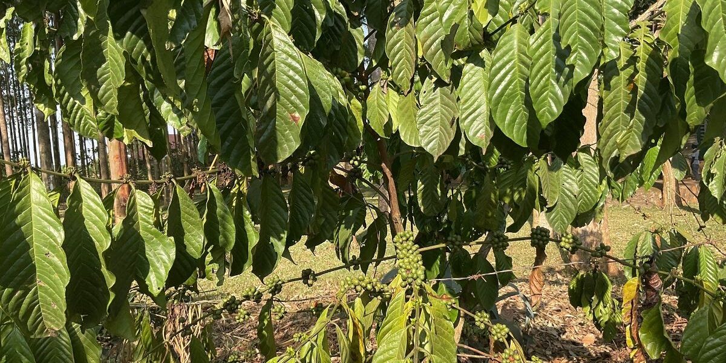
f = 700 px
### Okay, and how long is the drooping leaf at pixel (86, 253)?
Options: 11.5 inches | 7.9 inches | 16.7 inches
7.9 inches

